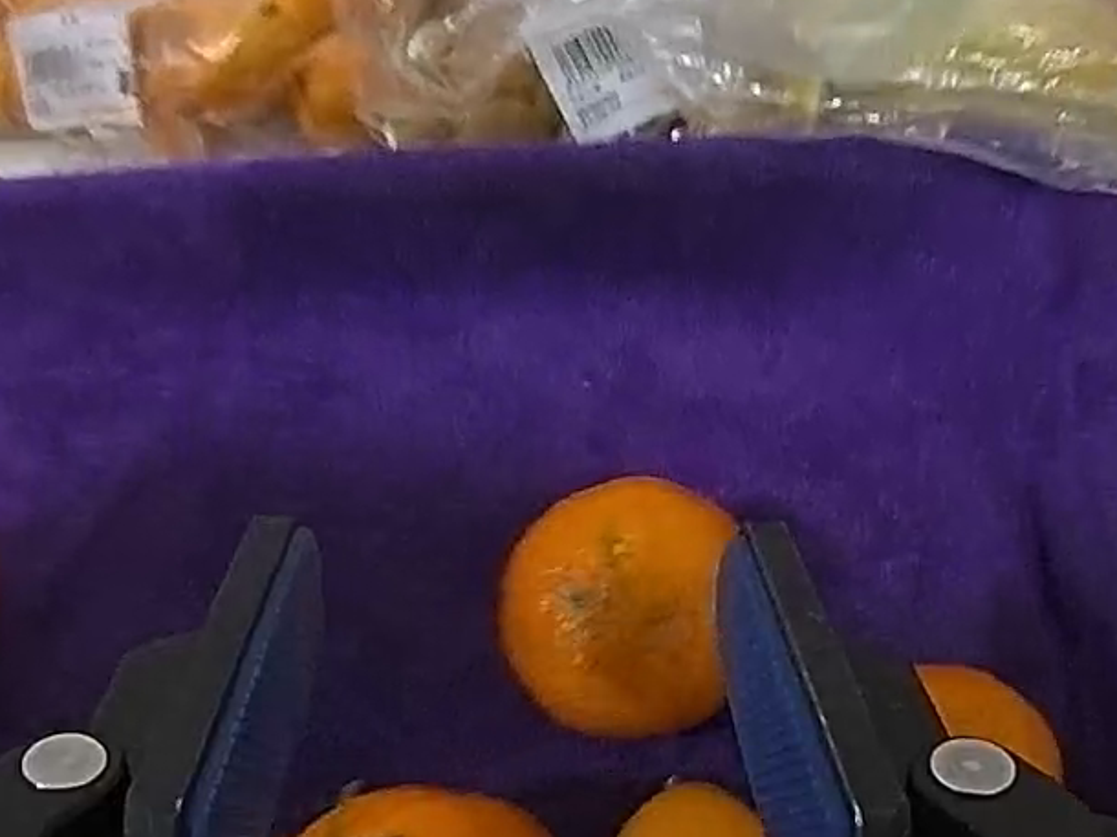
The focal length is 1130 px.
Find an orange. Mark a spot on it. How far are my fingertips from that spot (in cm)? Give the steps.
Where the fingertips would meet: pixel (529, 574), depth ≈ 12.9 cm
Orange: pixel (618, 603), depth ≈ 16.3 cm
Forward = object depth - fingertip depth = 16.3 - 12.9 = 3.4 cm
Right of the fingertips ≈ 1.4 cm
Down from the fingertips ≈ 1.4 cm
Total distance = √(forward² + right² + down²) = √(3.4² + 1.4² + 1.4²) = 3.9 cm
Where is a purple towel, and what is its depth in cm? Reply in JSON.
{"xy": [498, 336], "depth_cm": 24.7}
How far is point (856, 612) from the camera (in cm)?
18.4
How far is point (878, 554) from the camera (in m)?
0.19
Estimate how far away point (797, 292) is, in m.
0.24
